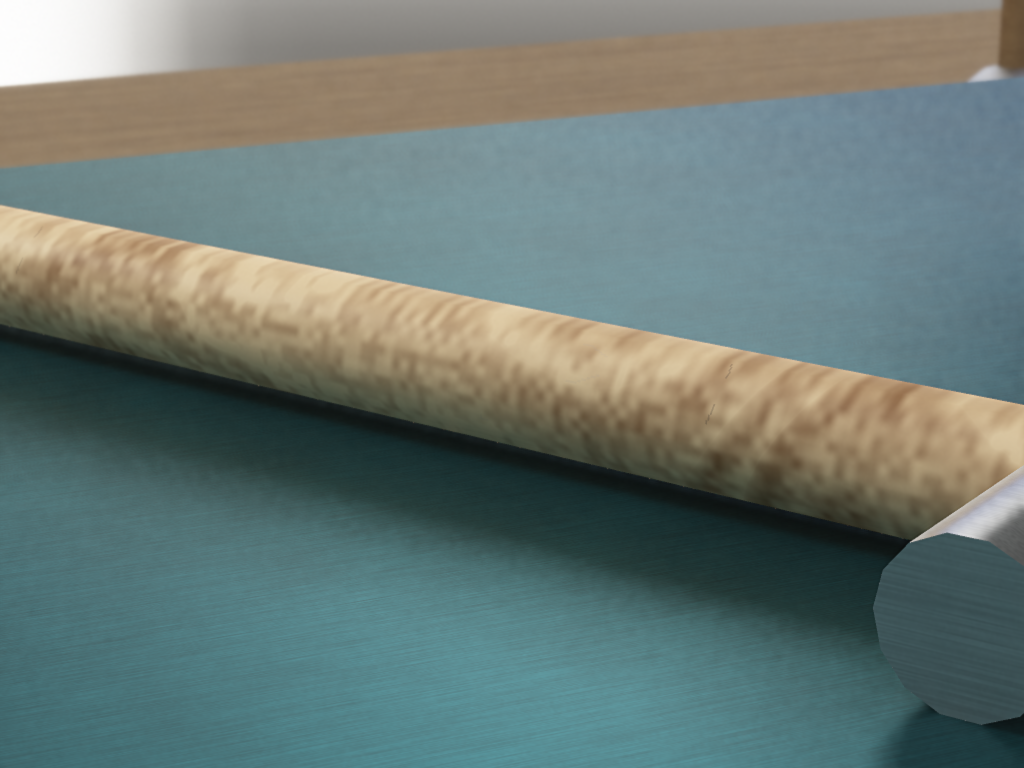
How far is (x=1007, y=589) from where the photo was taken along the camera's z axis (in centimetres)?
29.8

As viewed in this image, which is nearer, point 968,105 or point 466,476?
point 466,476

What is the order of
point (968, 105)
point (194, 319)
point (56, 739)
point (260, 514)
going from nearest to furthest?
point (56, 739) → point (260, 514) → point (194, 319) → point (968, 105)

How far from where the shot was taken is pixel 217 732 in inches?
12.01

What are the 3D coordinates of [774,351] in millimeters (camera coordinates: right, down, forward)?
(54, -7, 467)

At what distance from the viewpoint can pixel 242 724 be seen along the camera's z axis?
12.10 inches

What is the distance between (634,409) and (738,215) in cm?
20.7

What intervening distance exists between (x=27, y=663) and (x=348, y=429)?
0.109 m

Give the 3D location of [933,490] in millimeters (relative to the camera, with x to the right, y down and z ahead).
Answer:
(65, 16, 350)

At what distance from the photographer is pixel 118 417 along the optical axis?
1.410ft

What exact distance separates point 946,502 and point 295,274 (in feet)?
0.460

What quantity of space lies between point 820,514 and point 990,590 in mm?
70

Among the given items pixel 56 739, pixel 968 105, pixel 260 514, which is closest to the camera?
pixel 56 739

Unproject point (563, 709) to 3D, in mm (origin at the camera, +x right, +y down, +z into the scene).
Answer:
(7, 44, 311)

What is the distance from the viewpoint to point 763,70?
16.035ft

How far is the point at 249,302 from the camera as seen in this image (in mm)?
430

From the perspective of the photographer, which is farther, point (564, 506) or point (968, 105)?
point (968, 105)

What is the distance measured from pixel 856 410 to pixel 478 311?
0.078 metres

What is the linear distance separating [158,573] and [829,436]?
0.354ft

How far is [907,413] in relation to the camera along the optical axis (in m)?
0.356

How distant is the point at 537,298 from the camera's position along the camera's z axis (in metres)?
0.506

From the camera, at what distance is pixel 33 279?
462mm

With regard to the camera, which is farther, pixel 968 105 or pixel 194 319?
pixel 968 105
